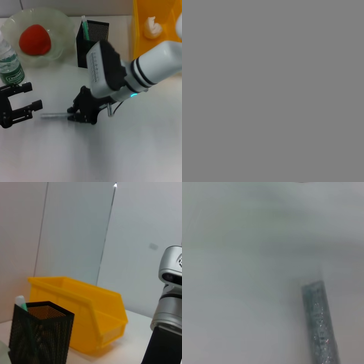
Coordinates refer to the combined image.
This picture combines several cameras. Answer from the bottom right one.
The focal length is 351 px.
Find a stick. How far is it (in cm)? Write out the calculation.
Position in the image: (321, 332)
Edge pixels: (306, 329), (331, 325)
Size in the image = √((331 − 306)² + (329 − 325)²) = 25 px
Physical size ≈ 1.6 cm
Depth = focal length × physical size ÷ size in the image = 351 × 1.6 ÷ 25 = 22.5 cm
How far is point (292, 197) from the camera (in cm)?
30.6
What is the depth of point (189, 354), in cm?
20.9
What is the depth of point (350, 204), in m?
0.304
